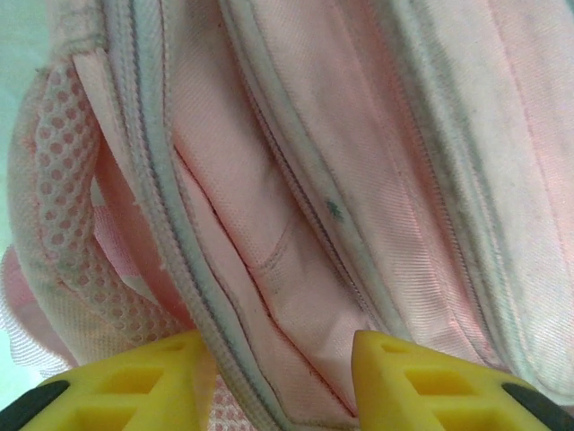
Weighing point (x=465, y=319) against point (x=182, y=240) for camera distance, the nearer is point (x=182, y=240).
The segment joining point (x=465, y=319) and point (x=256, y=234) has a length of 64 mm.
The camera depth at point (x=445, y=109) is 77 mm.
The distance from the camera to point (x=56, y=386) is 63 mm.
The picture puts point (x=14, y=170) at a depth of 72 mm.
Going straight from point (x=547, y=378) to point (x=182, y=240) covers 115 mm.
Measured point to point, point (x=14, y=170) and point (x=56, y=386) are 43 mm apart.
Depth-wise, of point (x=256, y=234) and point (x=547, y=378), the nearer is point (x=256, y=234).
